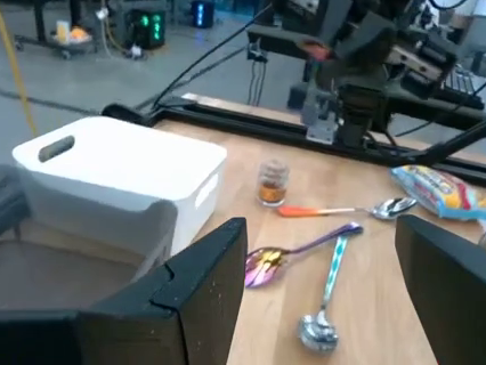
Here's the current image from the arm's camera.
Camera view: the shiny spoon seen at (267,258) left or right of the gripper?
left
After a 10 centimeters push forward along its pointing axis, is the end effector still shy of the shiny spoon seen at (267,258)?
yes
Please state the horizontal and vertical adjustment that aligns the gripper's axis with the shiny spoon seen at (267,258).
left: 2.9 centimeters / down: 17.5 centimeters
